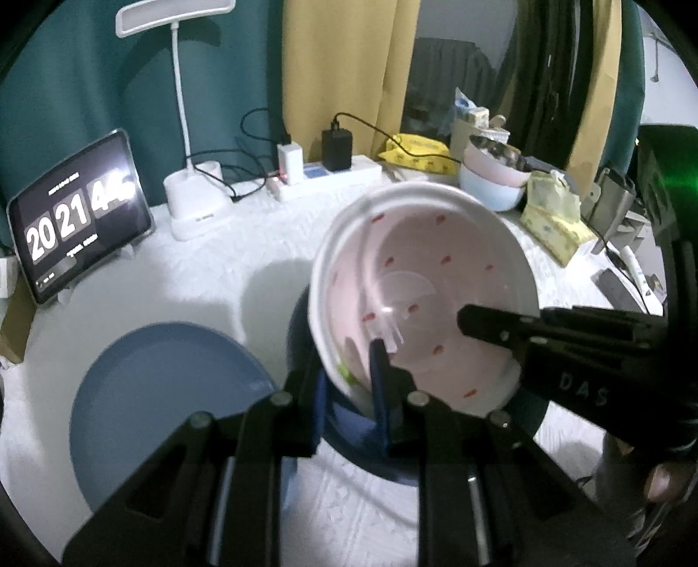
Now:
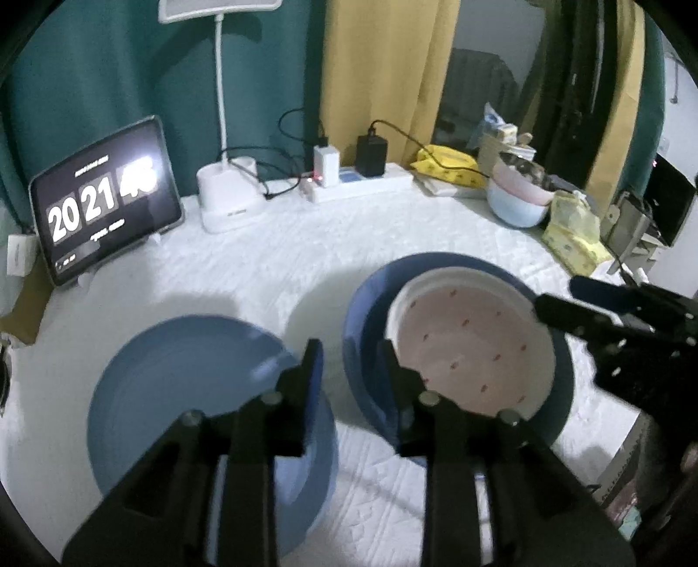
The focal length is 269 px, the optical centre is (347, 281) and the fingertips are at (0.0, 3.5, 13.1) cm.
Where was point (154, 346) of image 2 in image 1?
[126, 356]
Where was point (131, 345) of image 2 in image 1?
[106, 356]
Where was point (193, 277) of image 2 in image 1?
[163, 285]
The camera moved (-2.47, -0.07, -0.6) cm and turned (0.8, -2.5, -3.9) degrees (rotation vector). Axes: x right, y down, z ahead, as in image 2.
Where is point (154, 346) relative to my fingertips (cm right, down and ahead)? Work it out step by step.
Match in image 1: (126, 356)
Lens distortion: too large to triangulate
Depth by eye ~ 17.9 cm
Right of the camera ~ -16.3 cm
Down from the camera ~ 5.5 cm
Offset = (right, down, depth) - fingertips = (-16.3, 5.5, 17.9) - (0.0, 3.5, 13.1) = (-16.3, 2.0, 4.8) cm
Between the fingers? no
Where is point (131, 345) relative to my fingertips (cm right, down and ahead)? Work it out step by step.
Match in image 1: (106, 356)
Lens distortion: too large to triangulate
Depth by eye ~ 16.5 cm
Right of the camera ~ -17.9 cm
Down from the camera ~ 5.3 cm
Offset = (right, down, depth) - fingertips = (-17.9, 5.3, 16.5) - (0.0, 3.5, 13.1) = (-17.9, 1.8, 3.4) cm
Between the fingers? no
